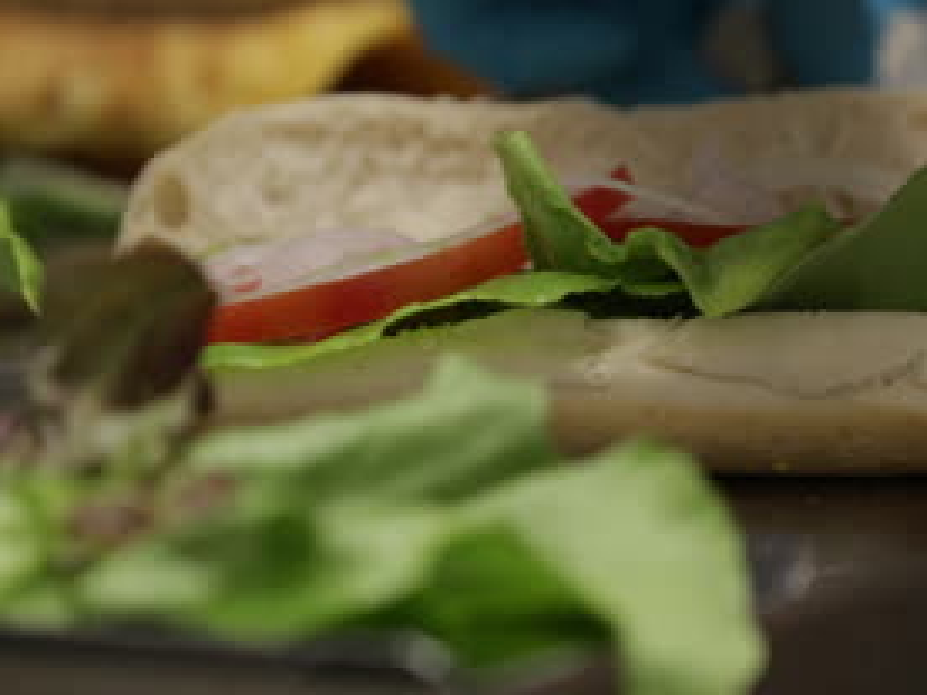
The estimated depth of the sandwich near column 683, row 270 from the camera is 53 centimetres.
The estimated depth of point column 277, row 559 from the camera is 40 centimetres.
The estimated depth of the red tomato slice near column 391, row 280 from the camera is 54 centimetres.
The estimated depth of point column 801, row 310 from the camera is 54 centimetres.
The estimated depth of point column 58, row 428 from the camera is 42 centimetres.
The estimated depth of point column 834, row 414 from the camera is 53 centimetres.
